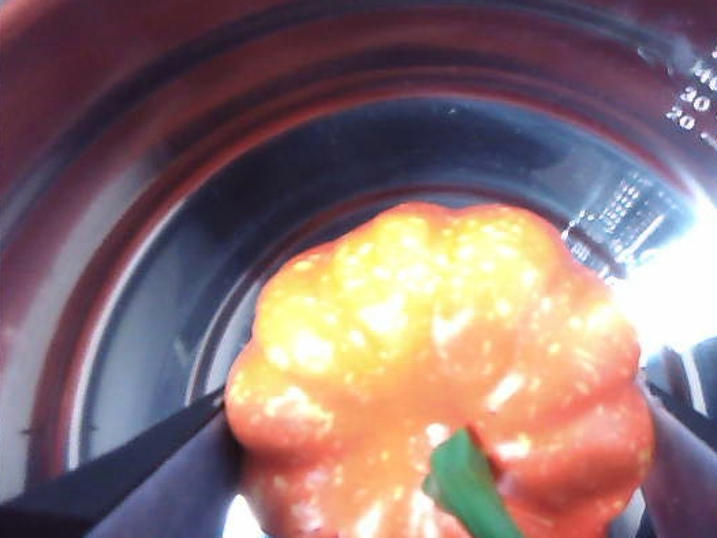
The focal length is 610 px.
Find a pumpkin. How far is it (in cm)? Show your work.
Position in the image: (437, 391)
Endpoints: (226, 410), (639, 394)
Size in the image = sqrt((639 - 226)**2 + (410 - 394)**2) = 413 px
Real size ~ 7.5 cm
Distance = focal length * real size / size in the image = 610 * 7.5 / 413 = 11.1 cm
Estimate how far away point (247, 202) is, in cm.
17.1
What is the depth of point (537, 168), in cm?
17.9
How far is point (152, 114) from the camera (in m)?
0.141
